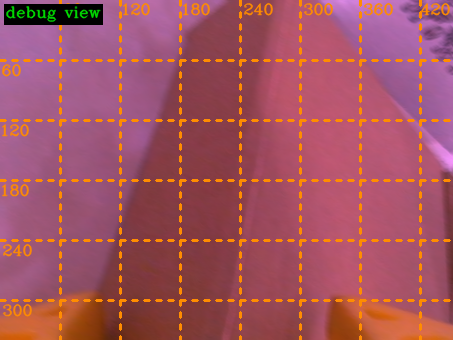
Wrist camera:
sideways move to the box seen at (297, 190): Right by 0.022 m.
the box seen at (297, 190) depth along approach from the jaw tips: 0.021 m.
